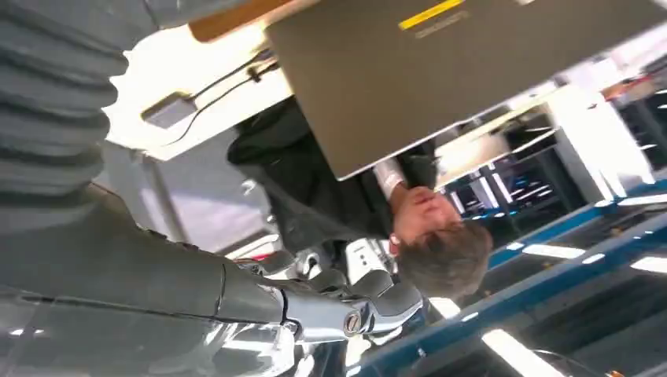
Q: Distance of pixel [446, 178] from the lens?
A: 2874 mm
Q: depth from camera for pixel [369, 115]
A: 341 mm
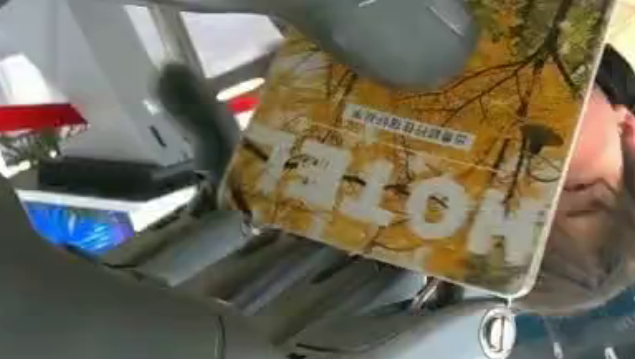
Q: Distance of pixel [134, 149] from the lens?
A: 1432 mm
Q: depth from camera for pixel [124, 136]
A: 1431 mm
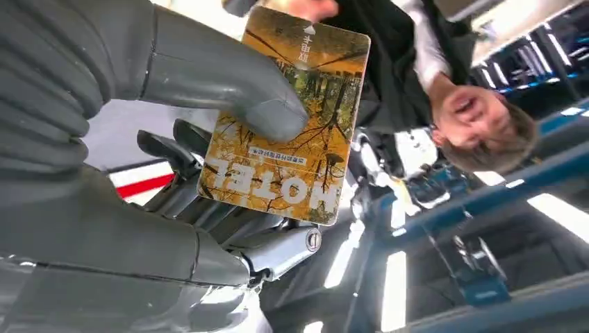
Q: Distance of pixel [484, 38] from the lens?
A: 2376 mm
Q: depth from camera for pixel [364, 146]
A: 1974 mm
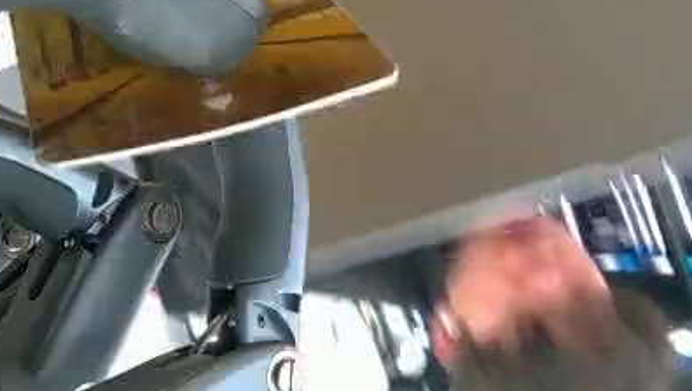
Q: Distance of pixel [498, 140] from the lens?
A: 309 mm
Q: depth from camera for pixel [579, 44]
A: 321 mm
